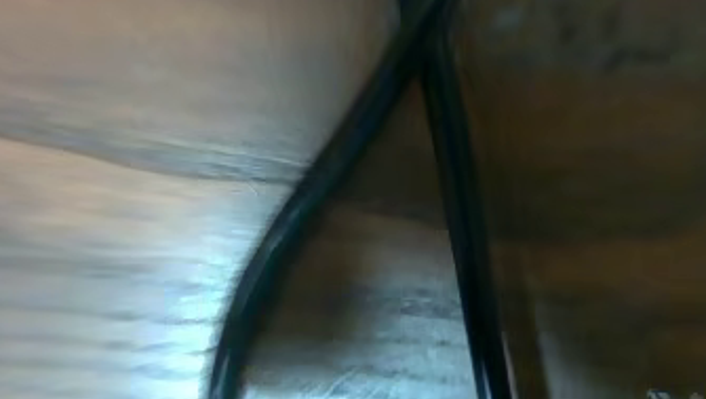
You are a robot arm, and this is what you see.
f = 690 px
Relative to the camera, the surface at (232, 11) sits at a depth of 9.1 centimeters.
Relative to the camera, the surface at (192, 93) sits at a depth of 9.5 centimeters.
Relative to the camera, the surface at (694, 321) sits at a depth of 8.7 centimeters.
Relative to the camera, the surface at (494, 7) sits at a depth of 8.4 centimeters.
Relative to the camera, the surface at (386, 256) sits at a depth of 9.4 centimeters.
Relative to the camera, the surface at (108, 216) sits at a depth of 10.2 centimeters.
